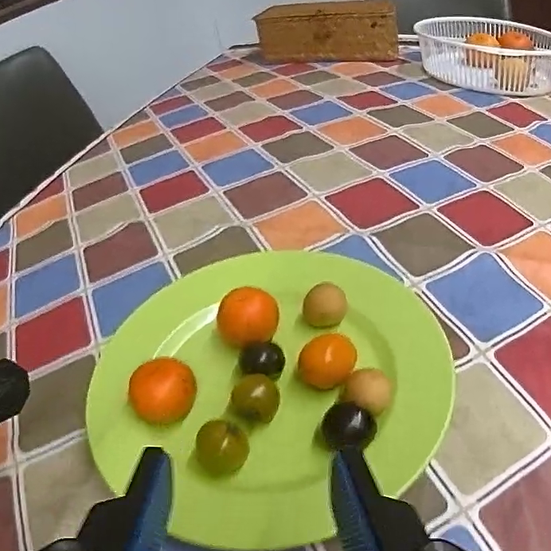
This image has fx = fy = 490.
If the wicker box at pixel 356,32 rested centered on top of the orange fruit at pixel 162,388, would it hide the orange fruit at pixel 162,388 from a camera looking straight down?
Yes
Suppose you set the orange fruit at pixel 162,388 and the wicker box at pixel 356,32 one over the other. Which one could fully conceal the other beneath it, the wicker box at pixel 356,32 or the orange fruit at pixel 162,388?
The wicker box
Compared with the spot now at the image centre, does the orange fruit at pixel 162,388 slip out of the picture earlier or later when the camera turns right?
Earlier
